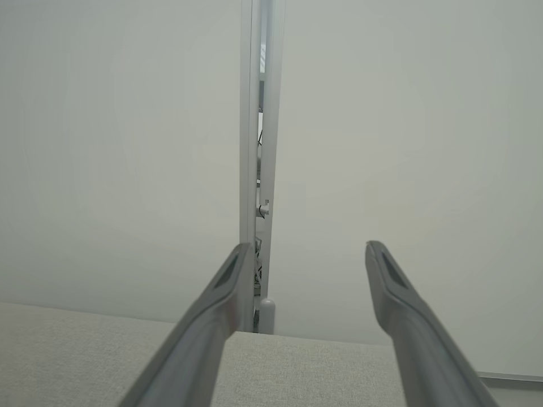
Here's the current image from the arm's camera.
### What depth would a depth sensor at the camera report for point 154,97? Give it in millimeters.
599 millimetres

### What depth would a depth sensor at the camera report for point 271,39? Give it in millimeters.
540 millimetres

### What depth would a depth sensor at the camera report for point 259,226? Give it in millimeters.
659 millimetres

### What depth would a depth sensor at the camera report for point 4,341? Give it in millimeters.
384 millimetres

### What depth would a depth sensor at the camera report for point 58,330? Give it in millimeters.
419 millimetres

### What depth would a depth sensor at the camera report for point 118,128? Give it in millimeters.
626 millimetres

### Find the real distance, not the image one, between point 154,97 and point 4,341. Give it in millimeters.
463 millimetres

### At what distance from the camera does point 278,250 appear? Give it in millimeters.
668 millimetres

